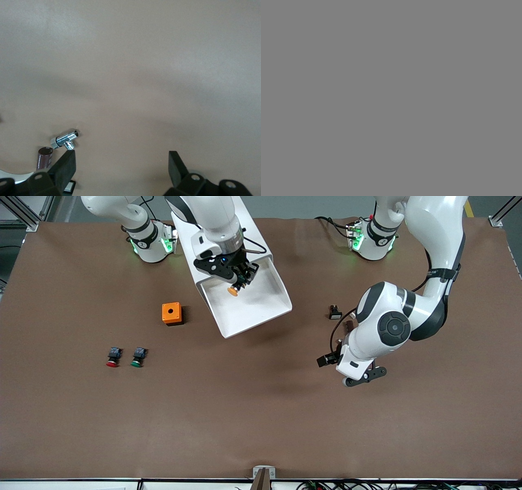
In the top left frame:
Euclidean distance to the metal fitting at (65, 139) from fingertips: 22.3 centimetres.
